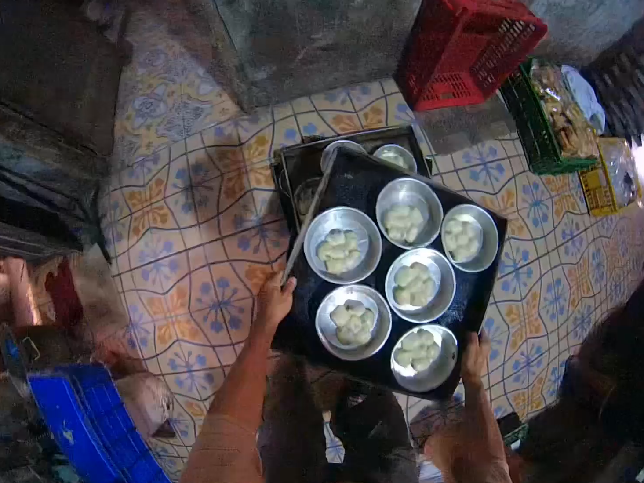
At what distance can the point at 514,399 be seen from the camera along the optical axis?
88.4 cm

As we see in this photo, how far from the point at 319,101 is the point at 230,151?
0.422 m

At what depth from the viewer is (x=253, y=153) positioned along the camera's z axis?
3.334 feet

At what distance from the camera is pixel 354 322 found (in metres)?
0.561

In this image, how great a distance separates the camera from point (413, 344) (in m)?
0.535

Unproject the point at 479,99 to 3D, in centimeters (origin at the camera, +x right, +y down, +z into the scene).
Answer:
(75.9, -68.3, 100.8)

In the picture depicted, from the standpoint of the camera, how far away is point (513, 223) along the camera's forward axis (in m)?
0.971

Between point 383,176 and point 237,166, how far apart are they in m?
0.623

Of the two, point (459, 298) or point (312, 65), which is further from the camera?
point (312, 65)

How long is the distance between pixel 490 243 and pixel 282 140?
84.1cm

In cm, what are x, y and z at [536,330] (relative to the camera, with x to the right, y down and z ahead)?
(101.5, 42.2, 92.6)

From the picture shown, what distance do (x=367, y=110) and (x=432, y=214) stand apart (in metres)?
0.653

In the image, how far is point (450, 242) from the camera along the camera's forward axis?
571 mm

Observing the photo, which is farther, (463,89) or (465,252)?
(463,89)

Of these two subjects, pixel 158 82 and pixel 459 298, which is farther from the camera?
pixel 158 82

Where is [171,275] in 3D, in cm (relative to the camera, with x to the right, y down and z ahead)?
(-61.5, 14.0, 97.5)

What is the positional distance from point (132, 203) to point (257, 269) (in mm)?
672

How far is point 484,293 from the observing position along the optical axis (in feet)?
1.775

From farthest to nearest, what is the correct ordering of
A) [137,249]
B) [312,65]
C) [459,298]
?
[137,249]
[312,65]
[459,298]

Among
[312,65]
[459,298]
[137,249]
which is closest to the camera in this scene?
[459,298]

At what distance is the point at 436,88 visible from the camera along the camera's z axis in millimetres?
1003

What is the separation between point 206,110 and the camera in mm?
1028

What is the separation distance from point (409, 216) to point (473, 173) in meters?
0.654
